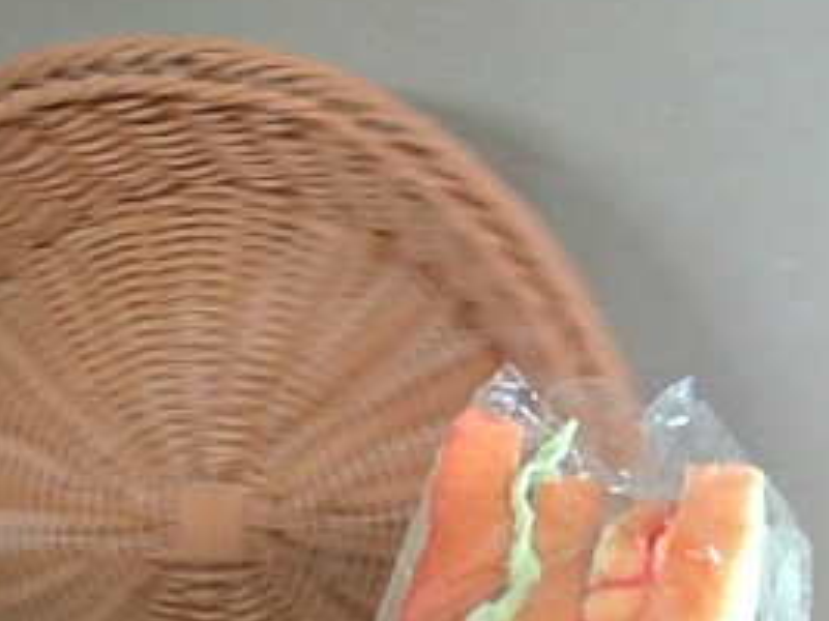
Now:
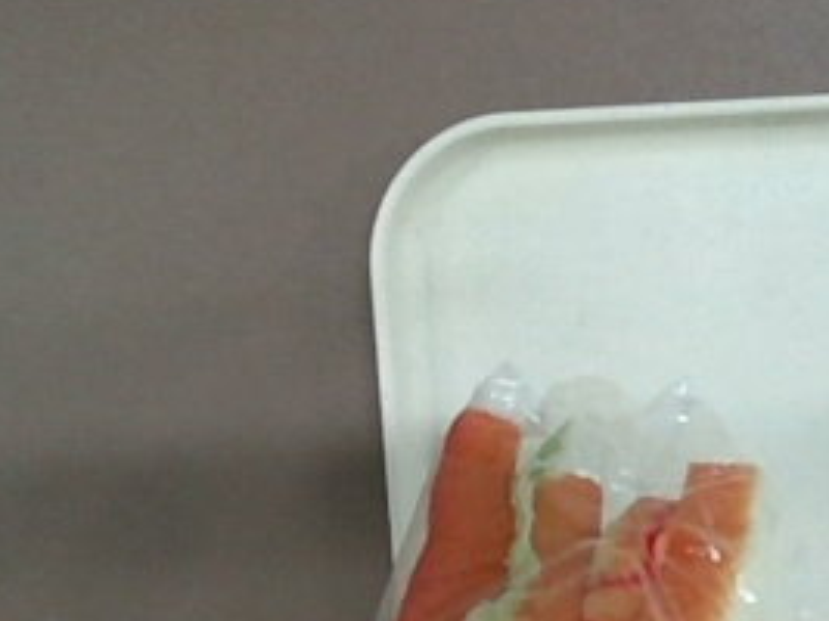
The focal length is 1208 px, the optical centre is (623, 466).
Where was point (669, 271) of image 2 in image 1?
out of view
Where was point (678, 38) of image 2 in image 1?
out of view
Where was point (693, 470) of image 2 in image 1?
moved
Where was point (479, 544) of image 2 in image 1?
moved
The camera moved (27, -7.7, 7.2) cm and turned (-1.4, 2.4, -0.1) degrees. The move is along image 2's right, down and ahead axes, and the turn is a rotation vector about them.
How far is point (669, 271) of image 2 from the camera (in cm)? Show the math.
Match in image 1: out of view, so can't triangulate
Estimated depth ≈ 29.0 cm
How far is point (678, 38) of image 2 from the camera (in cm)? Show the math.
Match in image 1: out of view, so can't triangulate
Estimated depth ≈ 28.4 cm
